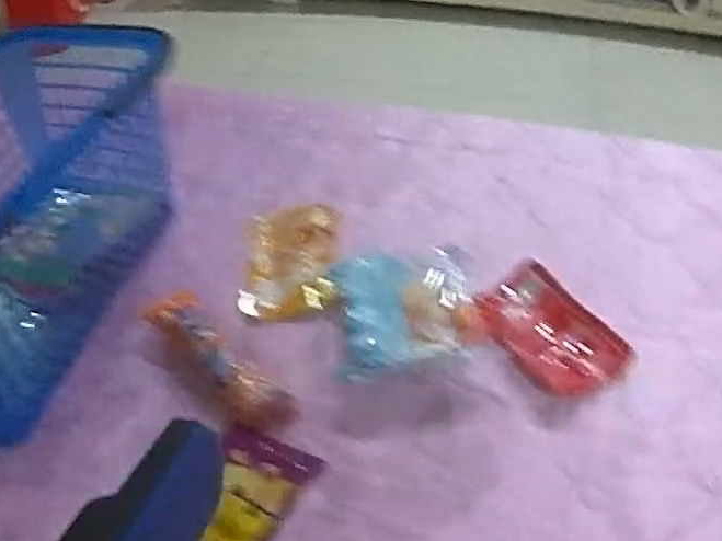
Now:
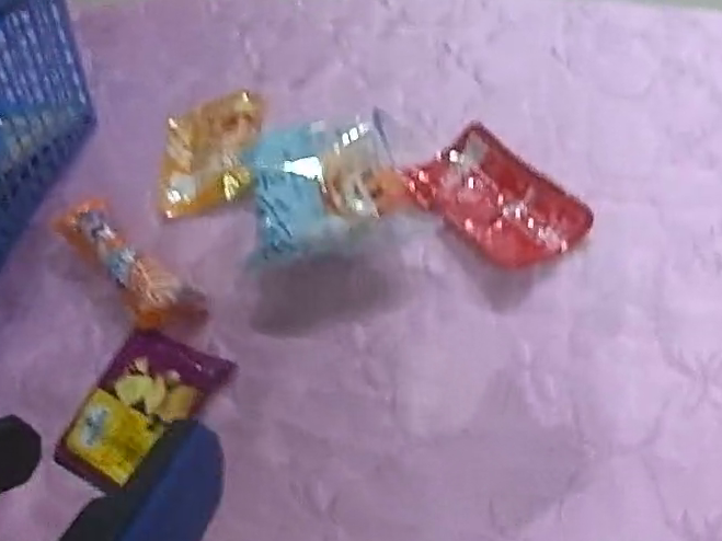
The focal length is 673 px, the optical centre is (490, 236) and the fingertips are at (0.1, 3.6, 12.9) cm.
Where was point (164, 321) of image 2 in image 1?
[263, 420]
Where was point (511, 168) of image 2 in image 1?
[562, 303]
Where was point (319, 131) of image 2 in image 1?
[403, 263]
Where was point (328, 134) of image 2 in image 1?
[412, 267]
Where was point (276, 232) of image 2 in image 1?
[368, 352]
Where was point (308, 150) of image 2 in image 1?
[393, 278]
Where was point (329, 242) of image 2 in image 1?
[411, 363]
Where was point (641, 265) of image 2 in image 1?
[669, 396]
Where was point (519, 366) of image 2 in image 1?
[566, 476]
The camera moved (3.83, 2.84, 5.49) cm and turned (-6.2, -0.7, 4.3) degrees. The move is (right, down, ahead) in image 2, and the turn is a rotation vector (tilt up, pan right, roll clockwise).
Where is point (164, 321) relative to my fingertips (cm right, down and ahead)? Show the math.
In image 1: (263, 420)
Lens distortion: too large to triangulate
Depth ≈ 27.6 cm
Right of the camera ≈ -14.7 cm
Down from the camera ≈ 3.9 cm
From the fingertips = (right, down, depth) - fingertips = (-14.7, 3.9, 27.6) - (0.1, 3.6, 12.9) = (-14.8, 0.3, 14.7) cm
Is that point where the fingertips would close? no
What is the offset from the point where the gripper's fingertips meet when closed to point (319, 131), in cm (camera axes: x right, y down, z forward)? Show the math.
In image 1: (403, 263)
Lens distortion: small
Corrected for the turn = (403, 263) rotated by (6.2, 0.7, -4.3) degrees = (411, 196)
Disparity in x = 411 - 319 = 92 px
Pixels from centre = 411 - 490 = -79 px
Depth = (focal length × move right - pixels from centre × move ahead) / disparity = (673 × 3.83 - (-79) × 5.49) / 92 = (2577.59 - (-433.71)) / 92 = 3011.3 / 92 = 32.7 cm
Right of the camera ≈ -8.6 cm
Down from the camera ≈ -5.2 cm
From the fingertips = (right, down, depth) - fingertips = (-8.6, -5.2, 32.7) - (0.1, 3.6, 12.9) = (-8.7, -8.8, 19.8) cm
Is that point where the fingertips would close? no
